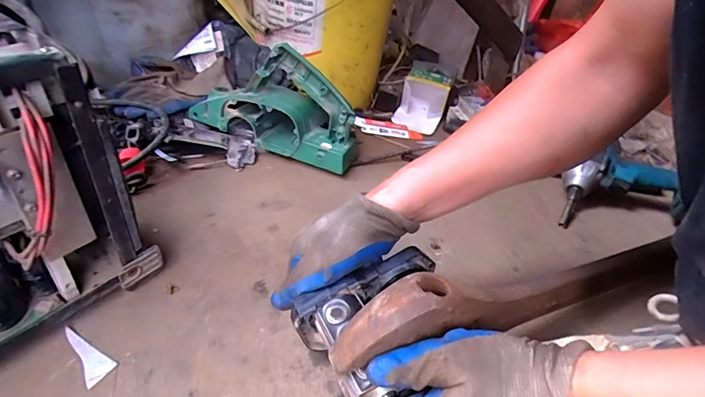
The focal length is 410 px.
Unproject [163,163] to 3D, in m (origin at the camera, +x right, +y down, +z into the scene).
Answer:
(-0.281, -0.052, 0.609)

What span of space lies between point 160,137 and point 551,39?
98.6 cm

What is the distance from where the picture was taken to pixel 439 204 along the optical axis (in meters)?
0.359

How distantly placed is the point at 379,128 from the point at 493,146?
0.452 metres

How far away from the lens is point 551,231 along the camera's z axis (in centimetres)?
59.8

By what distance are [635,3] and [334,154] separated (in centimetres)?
40.9

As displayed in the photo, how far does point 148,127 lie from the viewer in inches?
24.51

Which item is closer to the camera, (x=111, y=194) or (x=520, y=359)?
(x=520, y=359)

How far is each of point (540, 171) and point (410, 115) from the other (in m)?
0.515

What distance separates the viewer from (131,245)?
40.3cm

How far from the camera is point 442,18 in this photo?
103.5cm

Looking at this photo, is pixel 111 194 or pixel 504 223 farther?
pixel 504 223

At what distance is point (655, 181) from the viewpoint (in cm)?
62.8

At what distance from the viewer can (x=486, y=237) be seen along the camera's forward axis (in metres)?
0.565

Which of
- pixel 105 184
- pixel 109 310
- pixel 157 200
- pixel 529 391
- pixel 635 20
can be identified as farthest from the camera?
pixel 157 200

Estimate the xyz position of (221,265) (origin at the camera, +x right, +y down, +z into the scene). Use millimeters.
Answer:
(-150, 77, 468)

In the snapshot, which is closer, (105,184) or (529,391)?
(529,391)

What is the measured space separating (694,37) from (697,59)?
0.035 feet

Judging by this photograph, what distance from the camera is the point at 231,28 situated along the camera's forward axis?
2.534 feet

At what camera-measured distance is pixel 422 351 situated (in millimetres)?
270

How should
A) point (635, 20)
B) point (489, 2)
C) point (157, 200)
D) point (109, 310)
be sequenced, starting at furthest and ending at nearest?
point (489, 2), point (157, 200), point (109, 310), point (635, 20)

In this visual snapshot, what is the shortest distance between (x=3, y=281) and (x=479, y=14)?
0.785 metres

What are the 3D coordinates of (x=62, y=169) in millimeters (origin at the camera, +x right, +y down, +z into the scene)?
(-228, -23, 322)
